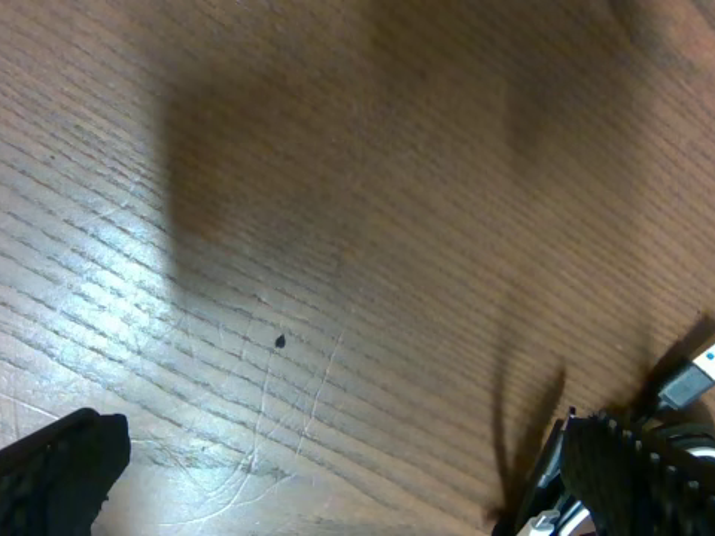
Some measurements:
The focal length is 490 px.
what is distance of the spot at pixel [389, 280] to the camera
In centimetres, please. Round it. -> 16 centimetres.
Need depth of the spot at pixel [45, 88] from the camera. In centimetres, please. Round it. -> 12 centimetres.
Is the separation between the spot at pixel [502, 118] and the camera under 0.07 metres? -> No.
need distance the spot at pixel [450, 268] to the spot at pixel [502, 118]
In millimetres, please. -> 49 millimetres.
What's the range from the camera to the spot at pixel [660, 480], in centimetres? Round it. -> 7 centimetres.
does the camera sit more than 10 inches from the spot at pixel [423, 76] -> No.
